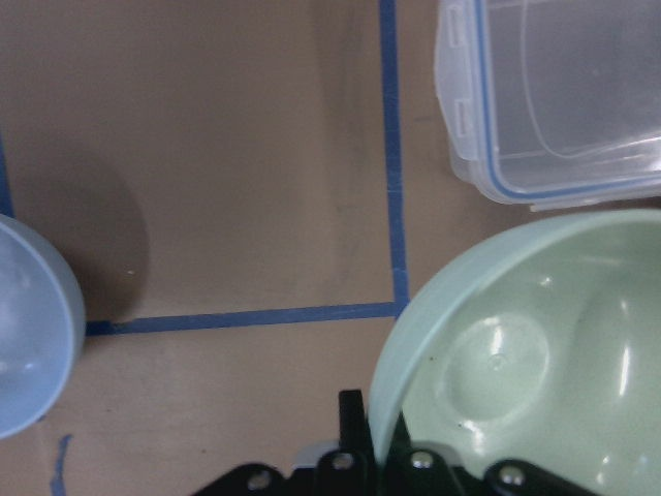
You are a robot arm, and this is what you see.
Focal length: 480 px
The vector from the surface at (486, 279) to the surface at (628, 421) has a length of 10.1 centimetres.
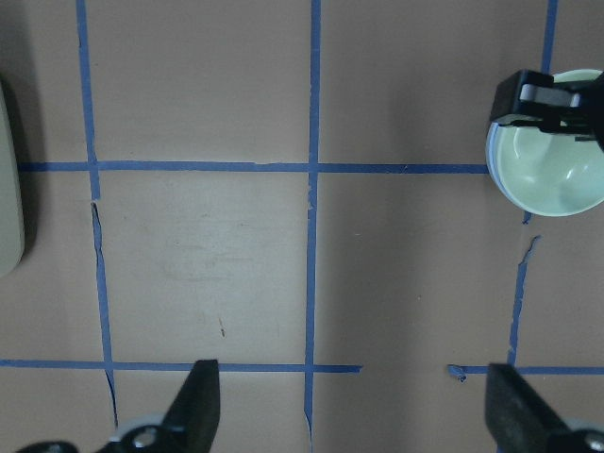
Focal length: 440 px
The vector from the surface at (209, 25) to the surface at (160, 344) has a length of 36.7 centimetres.
